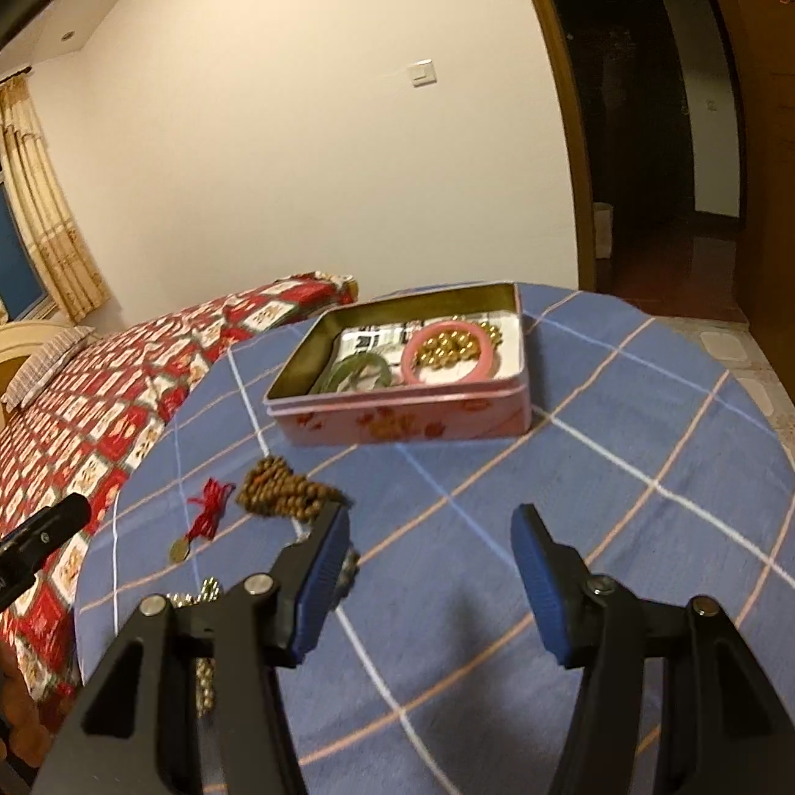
Operator: The gold coin at (178, 550) is the goal: which vertical direction on screen gets the red patterned cover at (104, 412) there?
Robot: down
Operator: is the pink tin box at (477, 410) less than 10cm across
Robot: no
Operator: which way should the gold coin at (178, 550) move sideways to be horizontally centered in the image? one word please.
Robot: right
Operator: Compared to the pink tin box at (477, 410), is the gold coin at (178, 550) more to the left or to the right in this photo?
Robot: left
Operator: When the pink tin box at (477, 410) is moved over to the red patterned cover at (104, 412), does it end up farther from the camera or closer to it?
Robot: farther
Operator: Image-space vertical direction needed to move the pink tin box at (477, 410) onto the gold coin at (178, 550): up or down?
Robot: down
